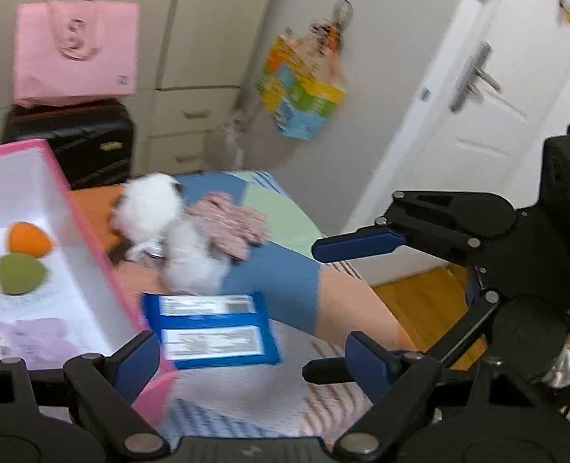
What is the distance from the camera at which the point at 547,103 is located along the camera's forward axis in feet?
3.846

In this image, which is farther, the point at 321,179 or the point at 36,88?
the point at 321,179

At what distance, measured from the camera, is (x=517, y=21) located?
0.757 m

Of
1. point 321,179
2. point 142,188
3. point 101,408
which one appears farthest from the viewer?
point 321,179

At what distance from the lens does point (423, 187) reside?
111.6 centimetres

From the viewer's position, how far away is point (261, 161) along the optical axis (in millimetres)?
1305

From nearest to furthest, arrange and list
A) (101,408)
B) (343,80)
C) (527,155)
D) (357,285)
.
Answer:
1. (101,408)
2. (357,285)
3. (343,80)
4. (527,155)

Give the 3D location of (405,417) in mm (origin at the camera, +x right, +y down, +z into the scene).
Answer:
(27, 40, 69)

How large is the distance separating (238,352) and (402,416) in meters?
0.270

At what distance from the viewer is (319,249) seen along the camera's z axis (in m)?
0.222

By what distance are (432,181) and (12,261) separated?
3.699 ft

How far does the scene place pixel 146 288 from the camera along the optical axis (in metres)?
0.357

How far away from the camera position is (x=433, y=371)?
9.3 cm

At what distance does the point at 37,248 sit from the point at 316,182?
887 millimetres

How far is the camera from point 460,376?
9.5 centimetres

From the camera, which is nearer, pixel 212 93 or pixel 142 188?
pixel 142 188

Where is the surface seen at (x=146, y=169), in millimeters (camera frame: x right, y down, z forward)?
(-502, -231, 1265)

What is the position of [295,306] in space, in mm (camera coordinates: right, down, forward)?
(12, 84, 412)

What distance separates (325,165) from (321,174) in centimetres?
3.0

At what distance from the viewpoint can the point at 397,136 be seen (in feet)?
2.850

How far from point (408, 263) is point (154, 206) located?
132.6 cm

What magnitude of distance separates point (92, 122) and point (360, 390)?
0.825 m
